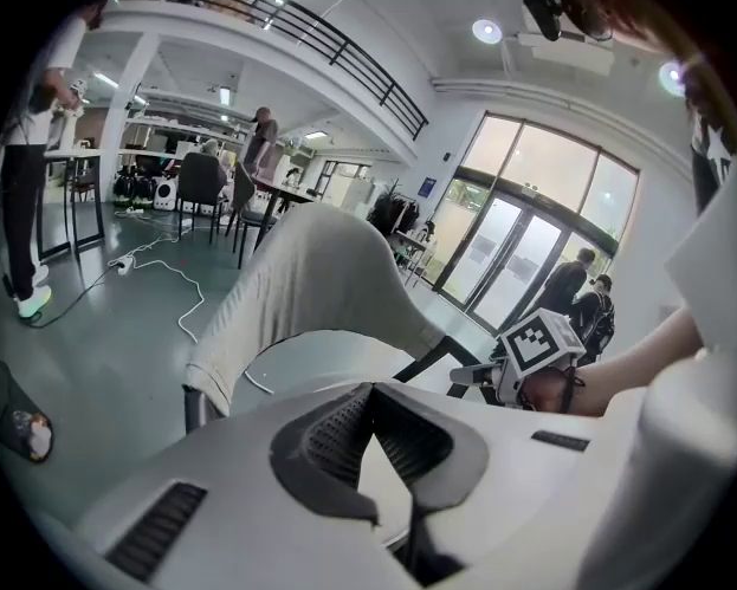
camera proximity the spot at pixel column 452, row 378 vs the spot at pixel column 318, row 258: The spot at pixel column 452, row 378.
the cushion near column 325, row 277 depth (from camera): 0.35m.
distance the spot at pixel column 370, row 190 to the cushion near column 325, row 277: 4.38m.
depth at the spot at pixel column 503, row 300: 2.86m.
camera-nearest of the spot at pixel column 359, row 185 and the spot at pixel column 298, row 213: The spot at pixel column 298, row 213.
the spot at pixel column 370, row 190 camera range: 3.96m.
